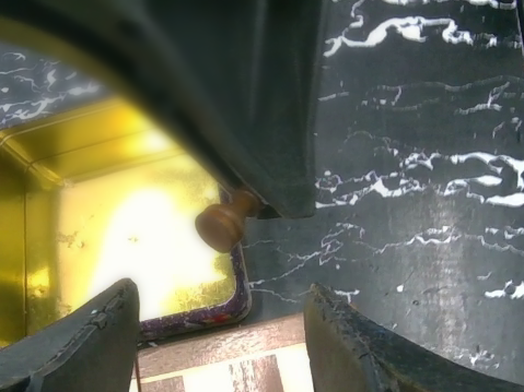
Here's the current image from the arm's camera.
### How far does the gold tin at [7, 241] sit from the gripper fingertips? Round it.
About 26 centimeters

